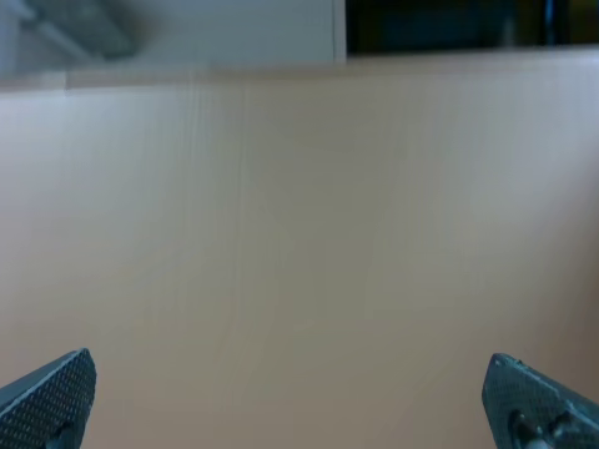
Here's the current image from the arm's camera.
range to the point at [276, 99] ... 702 millimetres
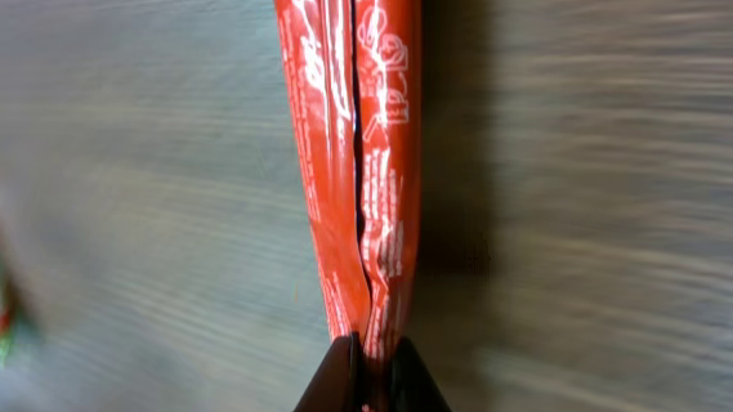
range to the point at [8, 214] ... 190 millimetres
